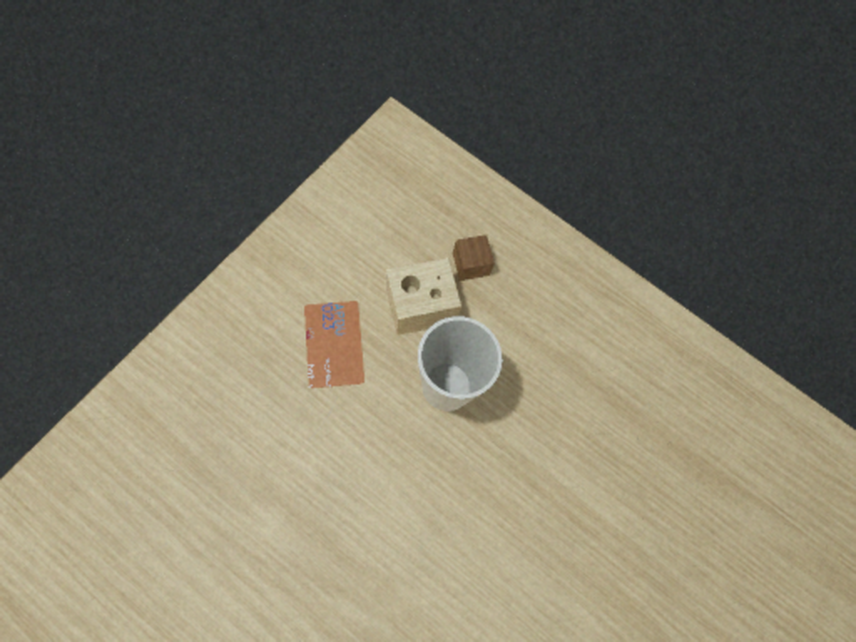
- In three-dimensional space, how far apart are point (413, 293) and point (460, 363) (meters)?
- 0.083 m
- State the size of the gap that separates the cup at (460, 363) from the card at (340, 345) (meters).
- 0.056 m
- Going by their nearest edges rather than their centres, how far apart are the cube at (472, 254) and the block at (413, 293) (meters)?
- 0.015 m
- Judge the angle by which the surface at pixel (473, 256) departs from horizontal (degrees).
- 1 deg
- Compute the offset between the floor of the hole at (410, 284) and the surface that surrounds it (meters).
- 0.028 m
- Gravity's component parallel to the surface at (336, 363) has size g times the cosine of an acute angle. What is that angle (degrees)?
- 90 deg
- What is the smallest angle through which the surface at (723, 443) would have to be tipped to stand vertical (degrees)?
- 90 deg
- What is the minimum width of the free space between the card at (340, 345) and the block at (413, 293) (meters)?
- 0.031 m
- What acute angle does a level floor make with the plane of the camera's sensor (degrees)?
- 19 deg
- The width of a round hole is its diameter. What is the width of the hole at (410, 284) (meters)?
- 0.019 m
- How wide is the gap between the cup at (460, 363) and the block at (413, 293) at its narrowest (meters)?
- 0.032 m
